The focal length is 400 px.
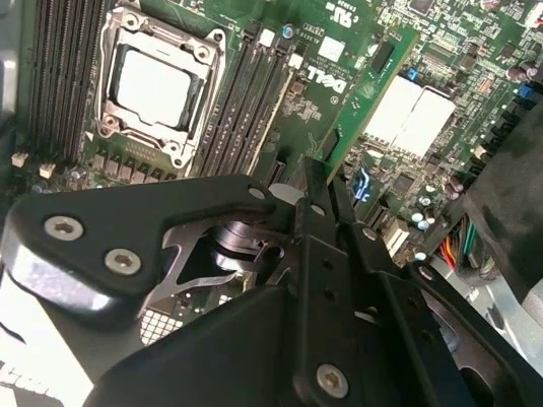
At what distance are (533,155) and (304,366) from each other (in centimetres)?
20.3

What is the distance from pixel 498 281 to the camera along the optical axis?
0.234 meters

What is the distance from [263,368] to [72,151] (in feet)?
0.926

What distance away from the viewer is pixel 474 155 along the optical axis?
0.878 feet

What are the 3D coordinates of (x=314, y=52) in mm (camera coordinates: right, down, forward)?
(27, -94, 248)

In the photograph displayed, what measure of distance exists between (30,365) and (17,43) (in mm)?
258

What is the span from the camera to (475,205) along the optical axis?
241 millimetres

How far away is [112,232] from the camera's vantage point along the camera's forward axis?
80mm

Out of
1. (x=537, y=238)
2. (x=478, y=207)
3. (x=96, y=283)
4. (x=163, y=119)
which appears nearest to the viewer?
(x=96, y=283)

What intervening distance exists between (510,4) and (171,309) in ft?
1.039

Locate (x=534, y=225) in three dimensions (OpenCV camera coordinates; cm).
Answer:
(12.8, 1.1, 18.9)

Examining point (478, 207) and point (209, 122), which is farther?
point (209, 122)

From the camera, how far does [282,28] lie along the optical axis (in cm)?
23.8

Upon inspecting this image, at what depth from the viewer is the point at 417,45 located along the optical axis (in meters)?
0.238

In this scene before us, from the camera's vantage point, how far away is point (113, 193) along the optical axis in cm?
9.0

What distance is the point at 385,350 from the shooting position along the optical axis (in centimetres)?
8.6
